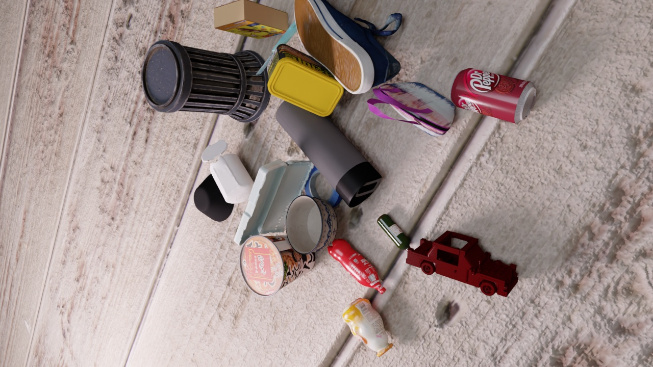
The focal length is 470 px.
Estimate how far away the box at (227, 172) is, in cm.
108.1
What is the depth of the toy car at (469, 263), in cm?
76.2
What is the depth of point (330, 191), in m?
0.948
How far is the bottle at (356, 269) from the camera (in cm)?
90.5
